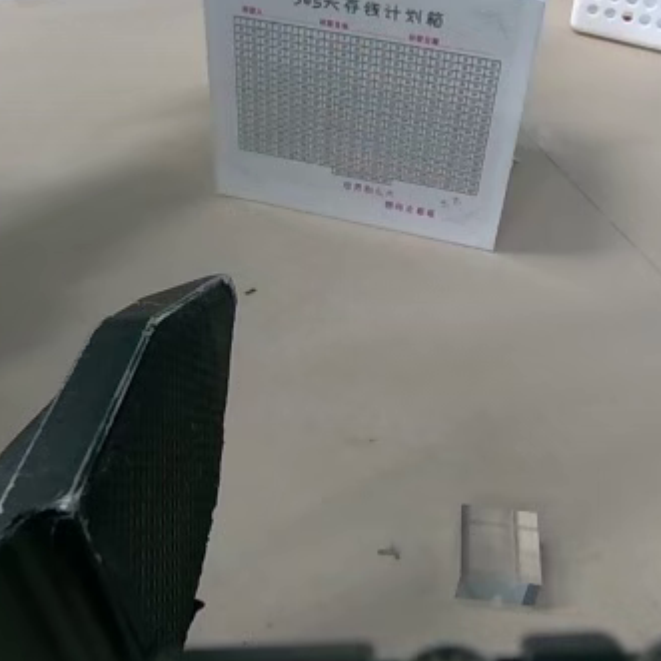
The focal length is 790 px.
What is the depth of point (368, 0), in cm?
36.6
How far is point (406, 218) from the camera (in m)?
0.422
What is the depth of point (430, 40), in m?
0.365
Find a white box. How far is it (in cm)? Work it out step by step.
Location: (370, 52)
Edges: (207, 23), (526, 87)
Span in the image = sqrt((526 - 207)^2 + (87 - 23)^2) = 325 px
True span: about 16.4 cm
Distance from the camera = focal length * true span / span in the image = 790 * 16.4 / 325 = 39.9 cm
